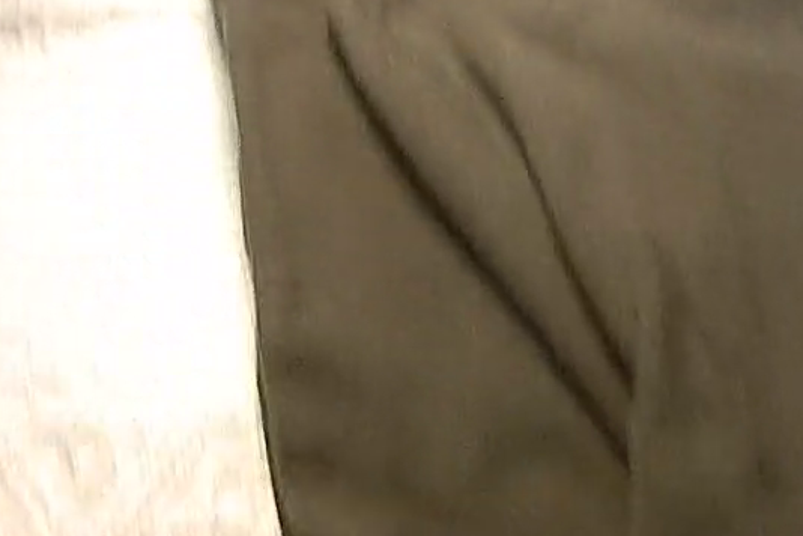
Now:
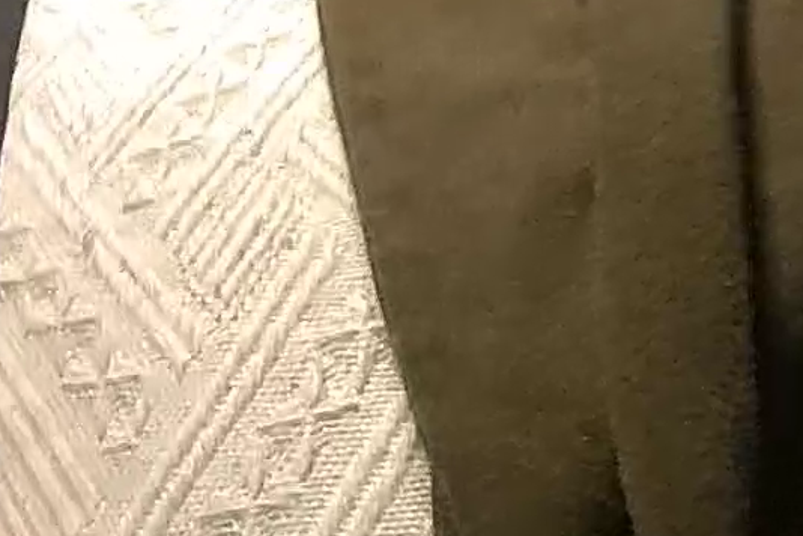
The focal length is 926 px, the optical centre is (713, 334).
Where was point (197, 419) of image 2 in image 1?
out of view
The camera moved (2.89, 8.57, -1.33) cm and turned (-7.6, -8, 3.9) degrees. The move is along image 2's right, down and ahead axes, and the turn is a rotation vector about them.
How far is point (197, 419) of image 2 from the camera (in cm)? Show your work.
Match in image 1: out of view, so can't triangulate
Depth by eye ≈ 13.4 cm
